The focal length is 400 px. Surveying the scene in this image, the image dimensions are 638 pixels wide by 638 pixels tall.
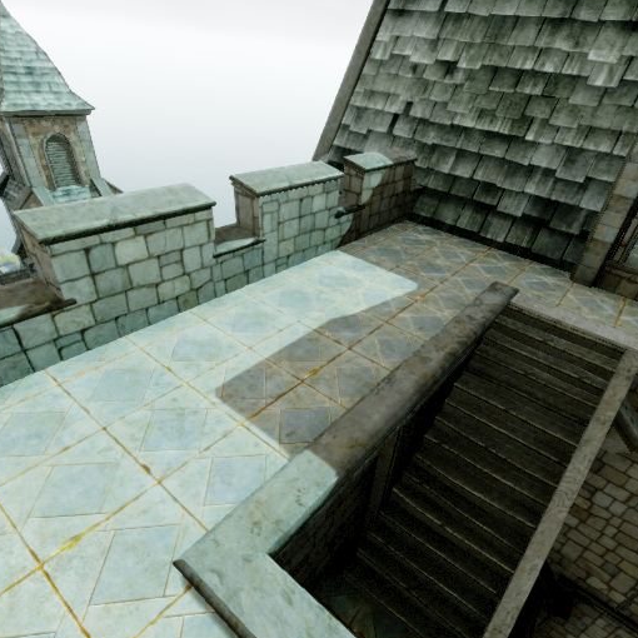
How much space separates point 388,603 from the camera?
20.3 ft

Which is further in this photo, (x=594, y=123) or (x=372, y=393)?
(x=594, y=123)

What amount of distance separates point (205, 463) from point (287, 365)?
1.85m

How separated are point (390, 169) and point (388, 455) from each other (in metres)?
6.88

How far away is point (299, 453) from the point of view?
4.31m

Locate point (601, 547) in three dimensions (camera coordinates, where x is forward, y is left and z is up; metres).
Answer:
(8.25, -6.34, -5.13)

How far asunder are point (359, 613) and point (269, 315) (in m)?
5.14

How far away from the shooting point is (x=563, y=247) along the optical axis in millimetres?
9333

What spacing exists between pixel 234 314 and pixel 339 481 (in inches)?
140

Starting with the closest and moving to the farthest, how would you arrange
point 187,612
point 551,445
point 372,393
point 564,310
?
point 187,612
point 372,393
point 551,445
point 564,310

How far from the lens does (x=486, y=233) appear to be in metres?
10.3

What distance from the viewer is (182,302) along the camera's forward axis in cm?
665

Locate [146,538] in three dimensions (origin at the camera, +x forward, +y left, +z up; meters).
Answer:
(3.55, 1.53, -1.97)

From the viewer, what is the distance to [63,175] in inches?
1261

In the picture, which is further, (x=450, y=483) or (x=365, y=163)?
(x=365, y=163)

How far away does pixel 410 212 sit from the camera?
37.8ft

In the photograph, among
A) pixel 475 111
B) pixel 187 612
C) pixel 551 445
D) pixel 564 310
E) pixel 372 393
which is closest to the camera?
pixel 187 612

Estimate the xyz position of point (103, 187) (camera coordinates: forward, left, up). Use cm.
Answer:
(3378, 1697, 1030)

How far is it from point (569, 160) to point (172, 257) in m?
9.32

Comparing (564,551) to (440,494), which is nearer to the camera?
(440,494)

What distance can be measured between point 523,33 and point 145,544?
1351 cm

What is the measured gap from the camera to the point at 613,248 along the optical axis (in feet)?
26.6

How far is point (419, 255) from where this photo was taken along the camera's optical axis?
9387 mm
